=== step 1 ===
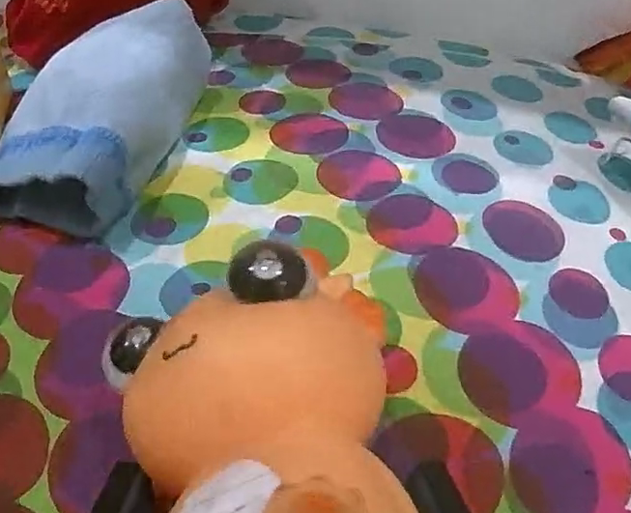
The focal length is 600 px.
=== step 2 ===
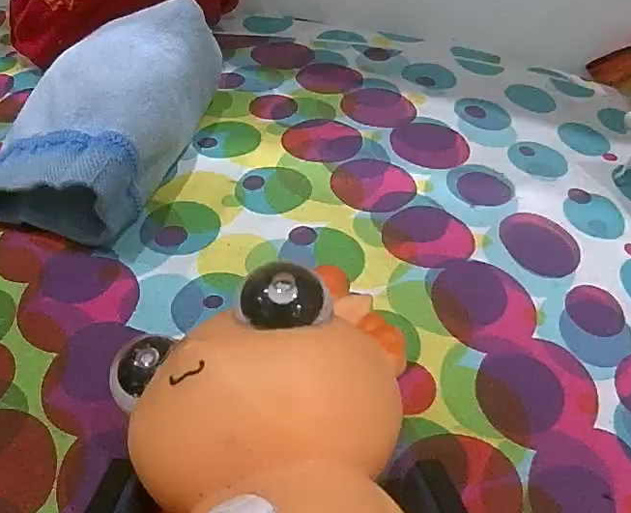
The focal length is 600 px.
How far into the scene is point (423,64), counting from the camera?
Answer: ~264 mm
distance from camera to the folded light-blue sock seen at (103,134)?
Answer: ~158 mm
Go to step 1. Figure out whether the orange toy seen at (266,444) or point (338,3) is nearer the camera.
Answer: The orange toy seen at (266,444)
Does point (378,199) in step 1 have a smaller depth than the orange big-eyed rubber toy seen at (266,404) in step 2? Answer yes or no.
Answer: No
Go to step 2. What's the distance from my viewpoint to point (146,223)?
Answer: ~180 mm
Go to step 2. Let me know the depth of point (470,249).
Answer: ~178 mm
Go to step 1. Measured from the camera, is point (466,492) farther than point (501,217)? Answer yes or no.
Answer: No
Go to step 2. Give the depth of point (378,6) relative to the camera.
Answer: ~282 mm
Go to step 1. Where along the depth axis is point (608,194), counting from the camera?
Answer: ~204 mm
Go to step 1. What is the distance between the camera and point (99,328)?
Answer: ~152 mm
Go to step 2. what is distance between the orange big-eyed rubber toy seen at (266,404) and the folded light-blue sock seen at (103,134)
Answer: ~104 mm
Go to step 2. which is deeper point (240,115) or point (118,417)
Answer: Point (240,115)
